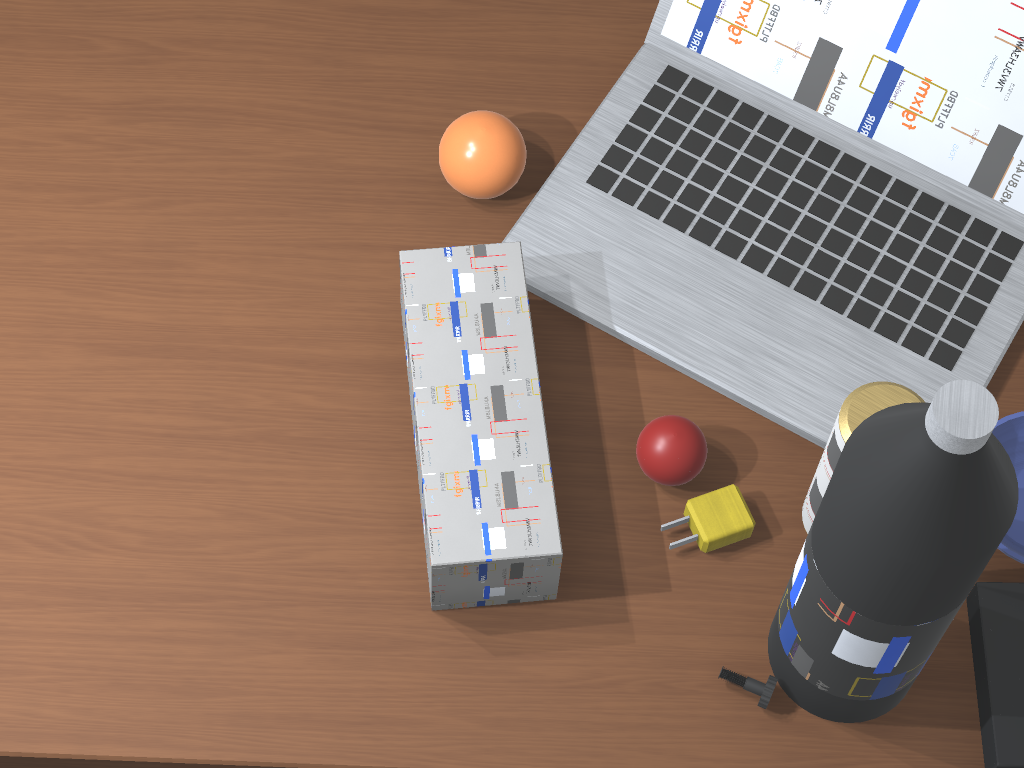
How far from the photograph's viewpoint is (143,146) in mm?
1341

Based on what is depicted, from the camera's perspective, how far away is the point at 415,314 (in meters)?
1.209

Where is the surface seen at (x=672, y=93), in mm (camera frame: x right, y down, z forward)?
(107, -194, 1359)

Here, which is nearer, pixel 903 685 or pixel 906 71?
pixel 903 685

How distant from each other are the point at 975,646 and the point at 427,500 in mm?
331

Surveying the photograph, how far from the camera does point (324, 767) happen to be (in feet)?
3.776

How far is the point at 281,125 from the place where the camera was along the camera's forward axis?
135.2 cm

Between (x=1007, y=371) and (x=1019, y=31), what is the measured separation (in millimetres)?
212

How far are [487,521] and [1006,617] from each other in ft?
1.004

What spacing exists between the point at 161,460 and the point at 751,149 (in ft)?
1.424

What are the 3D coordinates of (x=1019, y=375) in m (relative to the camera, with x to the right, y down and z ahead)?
(0.320, -0.005, 1.283)

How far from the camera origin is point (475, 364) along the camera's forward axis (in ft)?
3.919

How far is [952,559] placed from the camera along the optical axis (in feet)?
3.167

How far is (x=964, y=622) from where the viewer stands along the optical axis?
120.4 cm

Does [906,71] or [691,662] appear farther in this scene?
[906,71]

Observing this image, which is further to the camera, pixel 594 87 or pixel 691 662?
pixel 594 87

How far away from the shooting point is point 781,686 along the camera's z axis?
3.871 feet

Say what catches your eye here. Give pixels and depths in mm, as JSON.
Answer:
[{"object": "box", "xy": [479, 427], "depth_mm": 1176}, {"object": "laptop", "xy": [800, 200], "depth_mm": 1323}]
